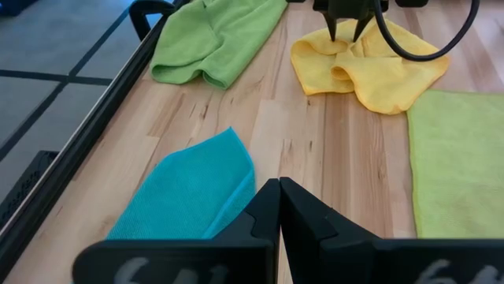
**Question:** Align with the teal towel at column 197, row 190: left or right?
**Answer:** Left.

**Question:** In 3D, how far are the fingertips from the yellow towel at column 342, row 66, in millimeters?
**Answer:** 311 mm.

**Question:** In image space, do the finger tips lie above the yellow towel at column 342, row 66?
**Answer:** No.

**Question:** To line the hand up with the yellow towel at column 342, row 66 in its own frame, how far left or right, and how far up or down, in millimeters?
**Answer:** Right 115 mm and up 36 mm.

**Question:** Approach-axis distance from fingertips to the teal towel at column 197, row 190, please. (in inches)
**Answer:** 6.9 in.

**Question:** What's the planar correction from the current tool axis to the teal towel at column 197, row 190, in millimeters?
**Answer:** Left 80 mm and down 102 mm.

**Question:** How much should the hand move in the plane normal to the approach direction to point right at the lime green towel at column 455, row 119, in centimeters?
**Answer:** Right 26.2 cm and down 2.9 cm.

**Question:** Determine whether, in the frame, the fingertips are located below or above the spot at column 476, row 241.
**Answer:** Above.

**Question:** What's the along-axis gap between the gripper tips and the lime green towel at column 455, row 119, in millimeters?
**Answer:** 238 mm.

